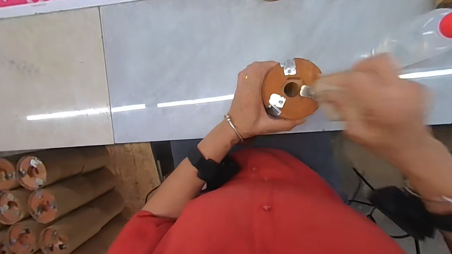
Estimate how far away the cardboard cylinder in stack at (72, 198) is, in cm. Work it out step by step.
Edge pixels: (29, 212), (114, 179)
Real span ≈ 27.5 cm
Span in the image = √((114 − 29)² + (212 − 179)²) = 91 px
Focal length ≈ 200 px
Distance from the camera = focal length × real span / span in the image = 200 × 27.5 / 91 = 60.4 cm
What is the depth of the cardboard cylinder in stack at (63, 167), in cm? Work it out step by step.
Edge pixels: (17, 177), (106, 147)
Real span ≈ 27.5 cm
Span in the image = √((106 − 17)² + (177 − 147)²) = 94 px
Distance from the camera = focal length × real span / span in the image = 200 × 27.5 / 94 = 58.5 cm
